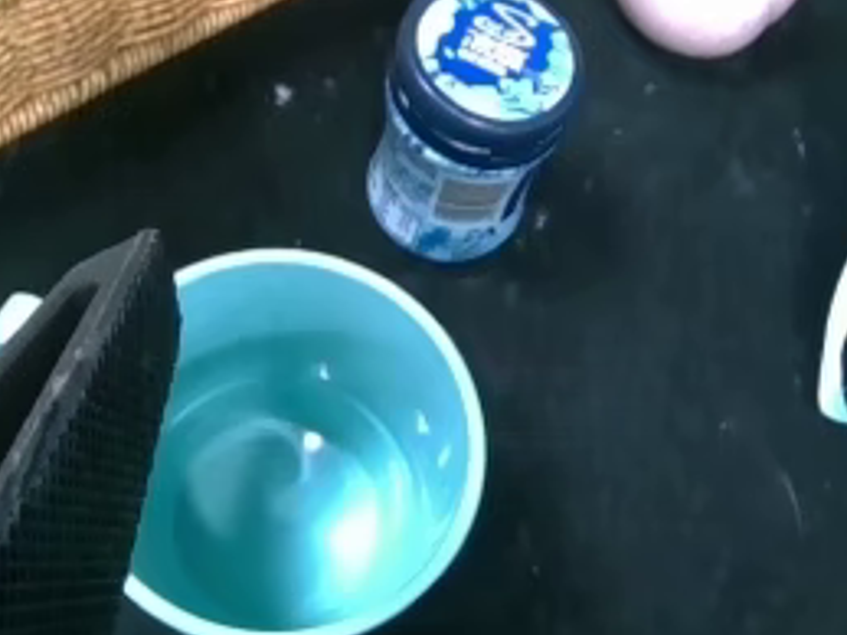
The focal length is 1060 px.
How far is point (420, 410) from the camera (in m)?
0.245
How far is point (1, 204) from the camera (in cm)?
30.6
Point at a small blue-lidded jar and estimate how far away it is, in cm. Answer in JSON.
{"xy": [482, 80], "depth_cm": 25.9}
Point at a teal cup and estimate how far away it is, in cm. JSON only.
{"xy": [322, 436], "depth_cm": 28.9}
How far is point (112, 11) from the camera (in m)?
0.298
